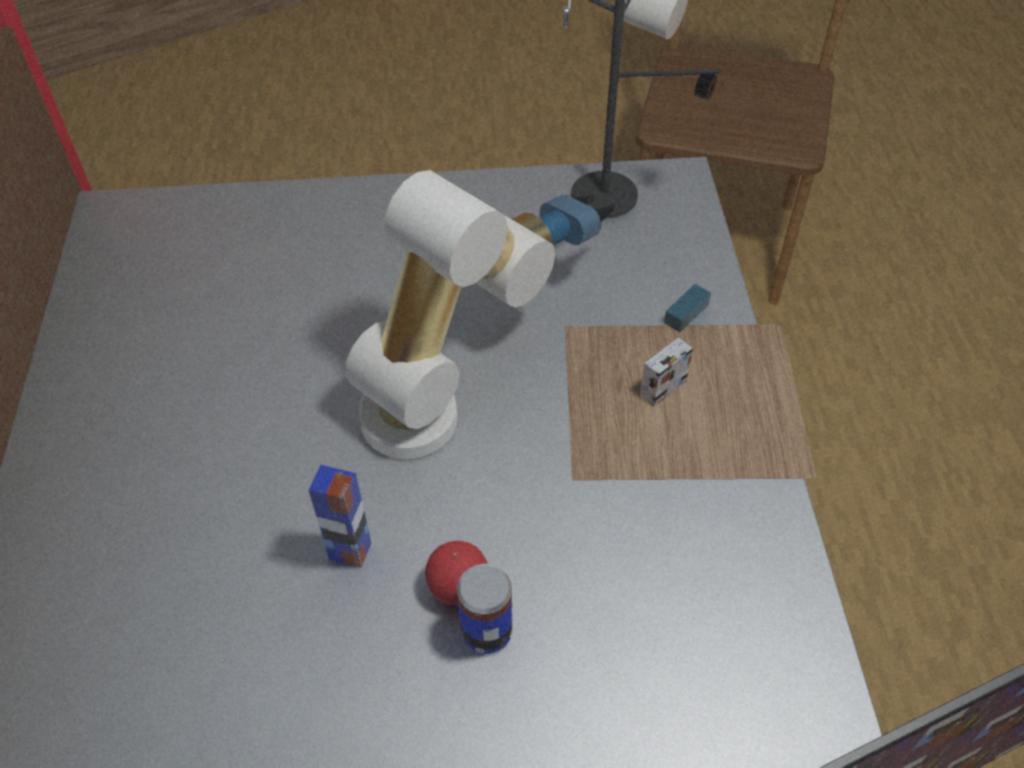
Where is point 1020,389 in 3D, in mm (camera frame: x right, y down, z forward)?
(1246, 13, 2520)

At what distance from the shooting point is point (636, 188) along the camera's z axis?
1.854 m

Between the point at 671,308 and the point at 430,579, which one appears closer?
the point at 430,579

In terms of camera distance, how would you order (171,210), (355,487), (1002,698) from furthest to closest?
(171,210) > (355,487) > (1002,698)

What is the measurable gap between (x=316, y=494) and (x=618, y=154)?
2087 millimetres

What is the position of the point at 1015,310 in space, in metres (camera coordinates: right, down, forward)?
(1.314, -0.192, 2.685)

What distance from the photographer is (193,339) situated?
1651mm

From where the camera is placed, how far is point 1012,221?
9.510 ft

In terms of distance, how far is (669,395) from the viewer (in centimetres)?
157.1

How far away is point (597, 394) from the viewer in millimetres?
1573

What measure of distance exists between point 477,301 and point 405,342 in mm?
332

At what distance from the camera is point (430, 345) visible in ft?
4.583

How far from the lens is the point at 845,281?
2.756 m

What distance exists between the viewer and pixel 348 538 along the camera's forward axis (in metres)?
1.332

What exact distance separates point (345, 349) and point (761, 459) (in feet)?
2.177

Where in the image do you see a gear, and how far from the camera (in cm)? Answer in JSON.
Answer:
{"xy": [705, 86], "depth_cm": 156.7}

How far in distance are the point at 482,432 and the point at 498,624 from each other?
358 millimetres

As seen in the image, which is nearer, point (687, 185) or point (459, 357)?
point (459, 357)
